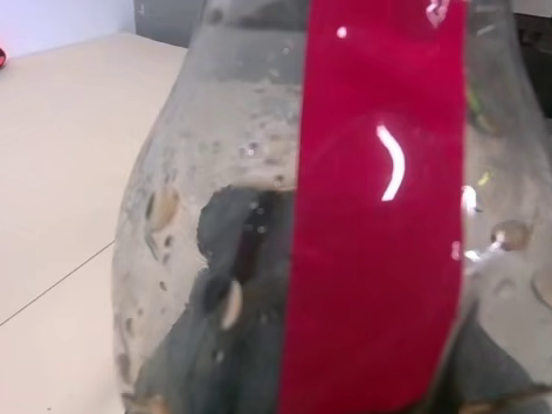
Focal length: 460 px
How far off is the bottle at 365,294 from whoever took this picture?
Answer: The depth of the bottle at 365,294 is 0.074 meters.
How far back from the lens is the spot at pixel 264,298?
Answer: The spot at pixel 264,298 sits 0.081 meters from the camera.
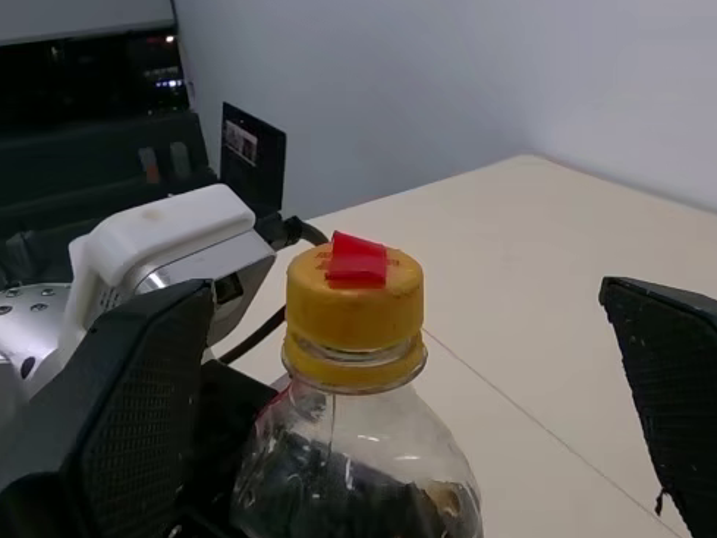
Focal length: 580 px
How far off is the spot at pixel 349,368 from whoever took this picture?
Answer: The depth of the spot at pixel 349,368 is 0.112 meters.
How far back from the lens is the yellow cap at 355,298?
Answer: The yellow cap at 355,298 sits 0.105 meters from the camera.
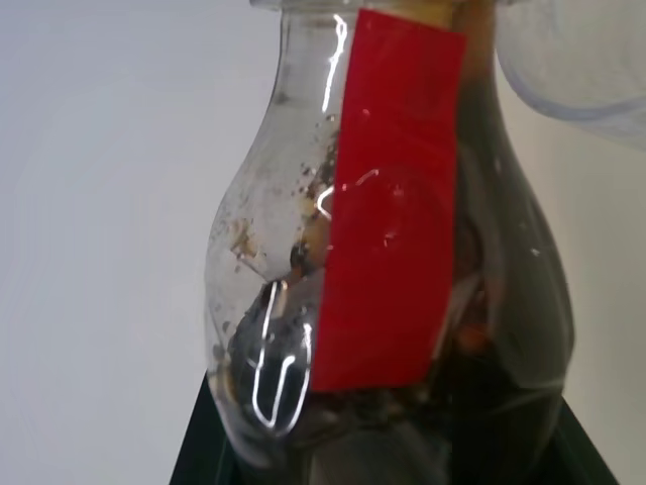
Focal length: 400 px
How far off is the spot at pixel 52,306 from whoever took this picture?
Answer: The depth of the spot at pixel 52,306 is 0.349 meters.
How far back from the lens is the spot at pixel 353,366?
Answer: The spot at pixel 353,366 sits 0.073 meters from the camera.
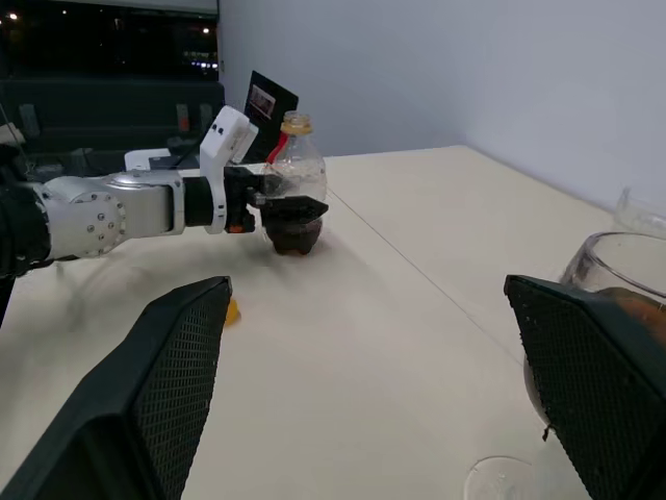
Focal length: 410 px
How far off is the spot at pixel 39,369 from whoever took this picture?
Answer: The depth of the spot at pixel 39,369 is 0.295 meters.
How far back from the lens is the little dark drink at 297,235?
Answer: The little dark drink at 297,235 sits 0.433 meters from the camera.
